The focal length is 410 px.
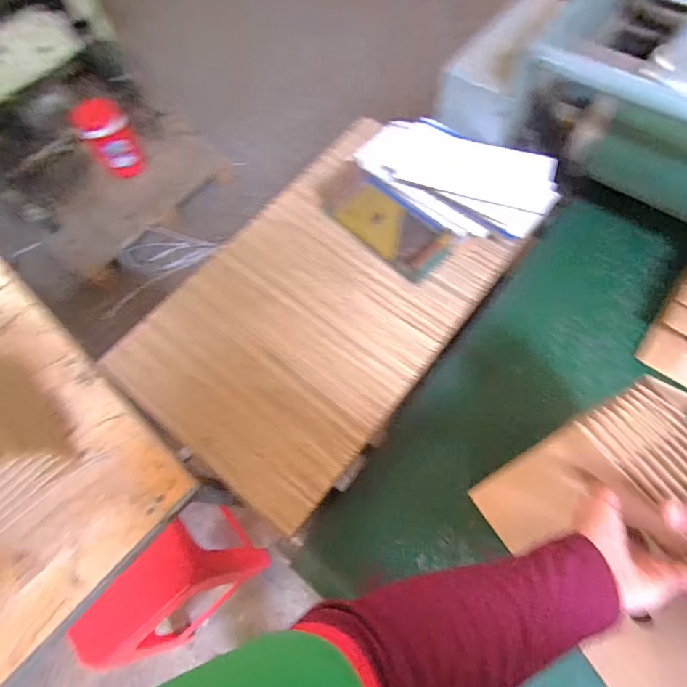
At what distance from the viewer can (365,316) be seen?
27.15 inches

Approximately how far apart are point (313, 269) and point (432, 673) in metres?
0.59

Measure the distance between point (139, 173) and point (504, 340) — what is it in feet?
5.80

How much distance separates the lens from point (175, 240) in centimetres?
174.4

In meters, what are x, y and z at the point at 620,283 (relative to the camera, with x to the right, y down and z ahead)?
(0.508, -0.110, 0.756)

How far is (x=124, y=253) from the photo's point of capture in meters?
1.59

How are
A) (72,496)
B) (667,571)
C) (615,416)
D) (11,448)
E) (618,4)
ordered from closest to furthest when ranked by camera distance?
(667,571) < (615,416) < (11,448) < (72,496) < (618,4)

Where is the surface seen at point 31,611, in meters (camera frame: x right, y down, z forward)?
(-0.392, 0.337, 0.519)

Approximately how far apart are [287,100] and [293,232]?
1.54 meters

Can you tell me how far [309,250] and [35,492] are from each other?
544mm

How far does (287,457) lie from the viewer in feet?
1.98

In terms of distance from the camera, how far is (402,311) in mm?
684

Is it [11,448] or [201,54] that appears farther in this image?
[201,54]

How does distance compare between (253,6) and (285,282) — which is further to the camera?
(253,6)

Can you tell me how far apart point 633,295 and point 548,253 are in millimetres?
164

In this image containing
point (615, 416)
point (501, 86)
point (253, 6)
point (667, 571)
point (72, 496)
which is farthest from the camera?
point (253, 6)

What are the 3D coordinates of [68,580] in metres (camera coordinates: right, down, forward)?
(-0.352, 0.303, 0.528)

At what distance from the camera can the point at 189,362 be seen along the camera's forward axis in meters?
0.67

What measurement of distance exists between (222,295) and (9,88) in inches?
58.48

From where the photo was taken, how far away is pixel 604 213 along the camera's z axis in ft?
2.69

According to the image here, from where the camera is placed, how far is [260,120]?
2.00 metres

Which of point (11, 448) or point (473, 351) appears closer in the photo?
point (11, 448)

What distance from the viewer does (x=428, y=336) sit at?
0.67 meters
